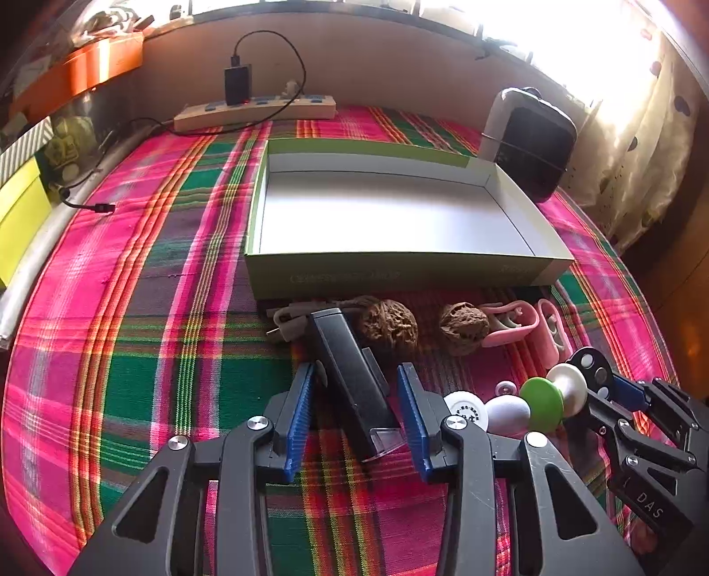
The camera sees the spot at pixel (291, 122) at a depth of 32.0cm.
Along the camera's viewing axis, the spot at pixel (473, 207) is 23.9cm out.
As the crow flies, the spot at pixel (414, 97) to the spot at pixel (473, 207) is 35.9cm.
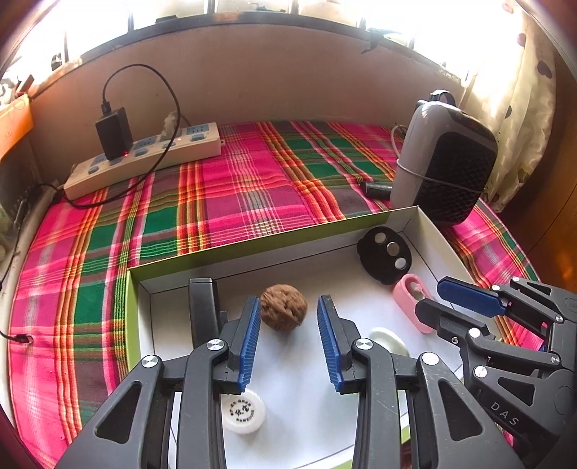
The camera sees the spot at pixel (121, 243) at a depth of 16.9cm.
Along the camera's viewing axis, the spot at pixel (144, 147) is 24.0cm out.
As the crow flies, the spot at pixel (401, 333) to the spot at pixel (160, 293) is 18.0cm.
